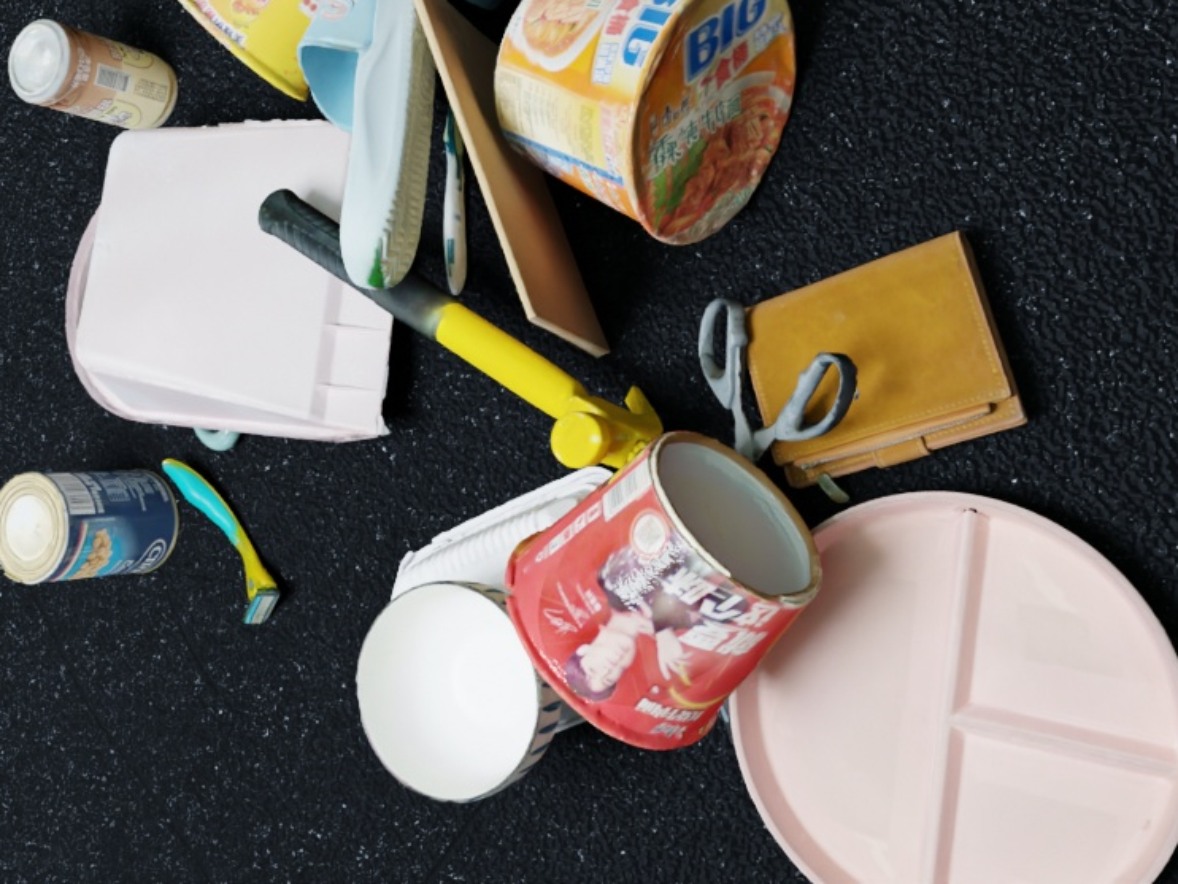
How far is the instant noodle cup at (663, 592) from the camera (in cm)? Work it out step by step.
Edges: (558, 694), (771, 481)
Actual size ≈ 15.3 cm
Size in pixels = sqrt((771 - 558)^2 + (694 - 481)^2) = 301 px
Focal length ≈ 1460 px
Depth = focal length * actual size / size in pixels = 1460 * 15.3 / 301 = 74.2 cm
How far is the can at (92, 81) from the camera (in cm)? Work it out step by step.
Edges: (8, 53), (177, 98)
Actual size ≈ 12.4 cm
Size in pixels = sqrt((177 - 8)^2 + (98 - 53)^2) = 175 px
Depth = focal length * actual size / size in pixels = 1460 * 12.4 / 175 = 103.5 cm
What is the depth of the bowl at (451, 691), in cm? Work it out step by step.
Edges: (396, 597), (506, 788)
Actual size ≈ 12.2 cm
Size in pixels = sqrt((506 - 396)^2 + (788 - 597)^2) = 220 px
Depth = focal length * actual size / size in pixels = 1460 * 12.2 / 220 = 81.0 cm
